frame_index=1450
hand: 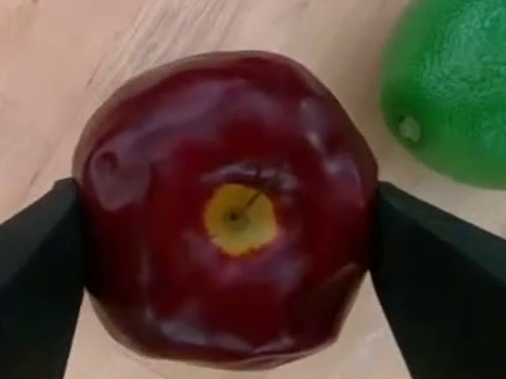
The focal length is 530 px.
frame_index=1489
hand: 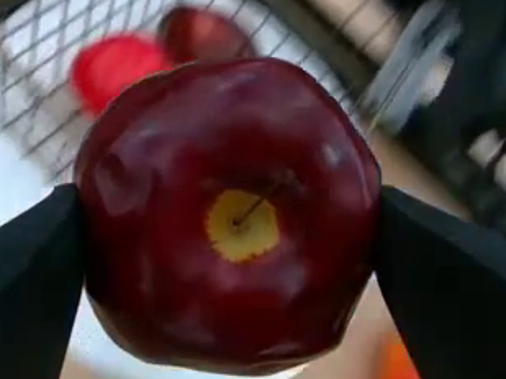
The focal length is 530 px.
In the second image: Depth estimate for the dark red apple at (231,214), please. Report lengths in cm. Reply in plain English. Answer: Roughly 9.2cm.
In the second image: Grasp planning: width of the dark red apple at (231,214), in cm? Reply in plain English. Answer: I'd estimate 5.2cm.
